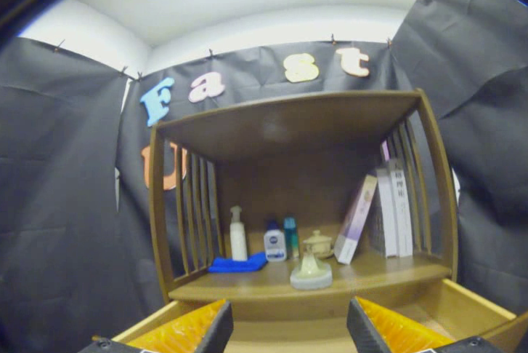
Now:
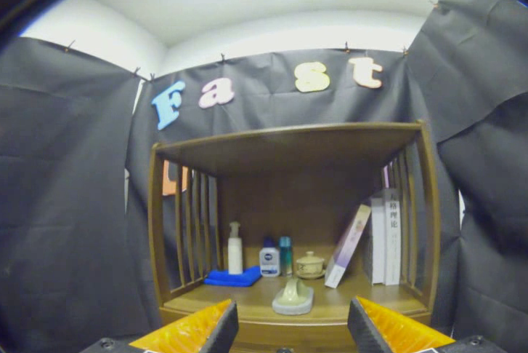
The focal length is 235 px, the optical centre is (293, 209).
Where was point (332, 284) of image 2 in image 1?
[345, 259]
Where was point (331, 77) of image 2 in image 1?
[320, 67]
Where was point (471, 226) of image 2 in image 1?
[468, 203]
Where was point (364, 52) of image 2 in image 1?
[350, 43]
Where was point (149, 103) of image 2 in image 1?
[138, 101]
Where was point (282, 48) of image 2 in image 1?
[269, 42]
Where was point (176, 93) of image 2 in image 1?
[165, 89]
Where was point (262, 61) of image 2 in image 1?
[250, 55]
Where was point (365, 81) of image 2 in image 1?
[353, 69]
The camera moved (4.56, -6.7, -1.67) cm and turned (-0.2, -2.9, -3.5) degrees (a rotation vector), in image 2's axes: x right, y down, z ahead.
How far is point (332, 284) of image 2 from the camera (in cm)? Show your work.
Same point in image 1: (345, 259)
Lens distortion: too large to triangulate
Depth ≈ 53.8 cm
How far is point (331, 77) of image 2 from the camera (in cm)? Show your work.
Same point in image 1: (320, 67)
Lens distortion: too large to triangulate
Depth ≈ 103.2 cm
